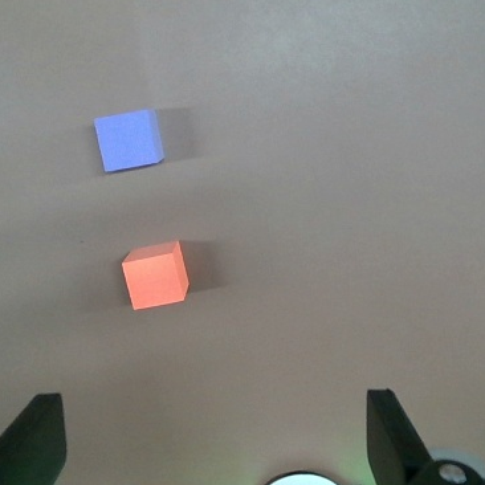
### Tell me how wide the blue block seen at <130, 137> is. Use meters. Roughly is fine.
0.07 meters

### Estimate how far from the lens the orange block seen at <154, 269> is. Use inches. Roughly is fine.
24 inches

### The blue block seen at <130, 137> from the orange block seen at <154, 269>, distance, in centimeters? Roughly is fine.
16 centimeters

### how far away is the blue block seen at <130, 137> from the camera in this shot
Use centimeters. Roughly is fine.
57 centimeters

